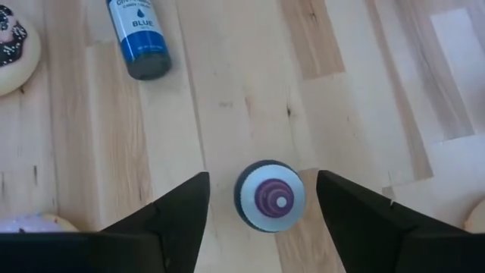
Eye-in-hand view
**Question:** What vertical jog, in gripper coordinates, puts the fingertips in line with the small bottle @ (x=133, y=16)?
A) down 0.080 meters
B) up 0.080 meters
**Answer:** B

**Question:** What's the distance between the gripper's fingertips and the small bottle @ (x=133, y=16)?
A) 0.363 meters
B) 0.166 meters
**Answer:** B

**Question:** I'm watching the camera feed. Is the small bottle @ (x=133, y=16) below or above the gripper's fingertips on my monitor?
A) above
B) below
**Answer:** A

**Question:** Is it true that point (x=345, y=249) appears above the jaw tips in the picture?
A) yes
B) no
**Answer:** B

